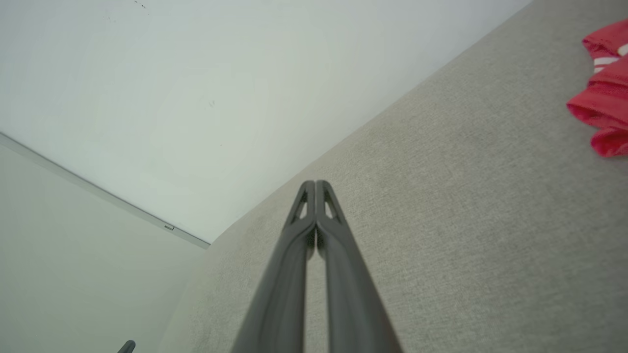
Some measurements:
[INFO] the point at (x=303, y=15)-the point at (x=477, y=133) closer to camera: point at (x=477, y=133)
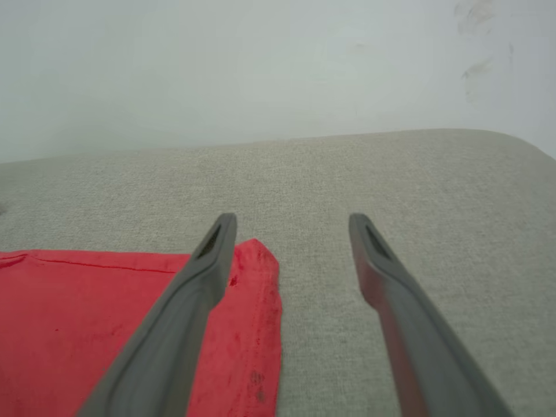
[INFO] the point at (x=299, y=238)-the point at (x=488, y=106) closer to camera: point at (x=299, y=238)
